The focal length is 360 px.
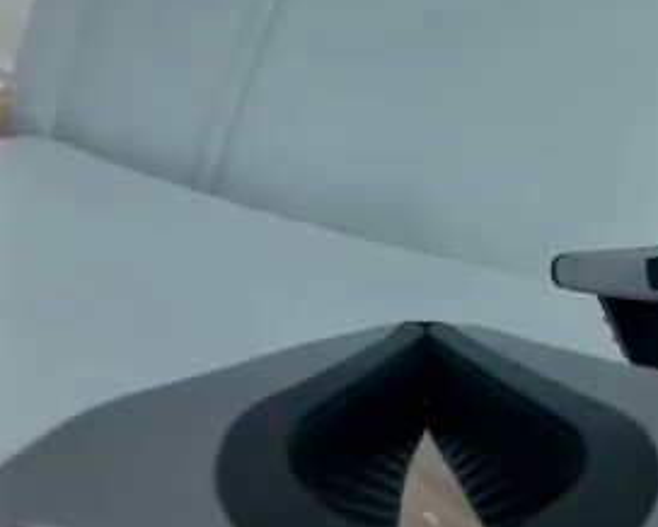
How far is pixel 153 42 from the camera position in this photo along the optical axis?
0.501m

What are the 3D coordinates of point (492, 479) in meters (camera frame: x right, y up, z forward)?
(0.037, -0.057, 0.086)

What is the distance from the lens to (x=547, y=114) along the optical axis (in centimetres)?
66.7

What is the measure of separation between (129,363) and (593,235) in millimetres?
1076

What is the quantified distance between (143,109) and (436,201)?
564 mm

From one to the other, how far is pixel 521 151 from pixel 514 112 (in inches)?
3.68

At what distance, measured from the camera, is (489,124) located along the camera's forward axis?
2.147 ft

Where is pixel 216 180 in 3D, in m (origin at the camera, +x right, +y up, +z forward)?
(-0.196, 0.135, 0.627)

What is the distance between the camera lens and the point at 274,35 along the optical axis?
1.717 feet

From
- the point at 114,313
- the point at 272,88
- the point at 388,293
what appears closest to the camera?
the point at 114,313

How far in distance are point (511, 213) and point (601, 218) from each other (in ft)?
1.153

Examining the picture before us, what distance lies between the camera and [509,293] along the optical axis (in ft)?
2.091

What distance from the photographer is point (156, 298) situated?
354 millimetres

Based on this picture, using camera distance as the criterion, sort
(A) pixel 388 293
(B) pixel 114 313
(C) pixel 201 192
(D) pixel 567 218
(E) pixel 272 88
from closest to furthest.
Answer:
(B) pixel 114 313, (A) pixel 388 293, (E) pixel 272 88, (C) pixel 201 192, (D) pixel 567 218

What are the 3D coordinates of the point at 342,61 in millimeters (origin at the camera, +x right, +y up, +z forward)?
(11, 337, 558)

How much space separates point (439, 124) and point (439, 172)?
0.100 meters

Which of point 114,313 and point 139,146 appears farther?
point 139,146

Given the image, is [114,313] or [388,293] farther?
[388,293]

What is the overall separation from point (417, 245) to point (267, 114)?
399 millimetres

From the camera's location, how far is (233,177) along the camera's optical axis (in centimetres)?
63.0

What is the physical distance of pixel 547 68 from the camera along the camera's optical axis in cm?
61.3

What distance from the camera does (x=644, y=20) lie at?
58.0cm

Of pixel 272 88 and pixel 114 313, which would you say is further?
pixel 272 88
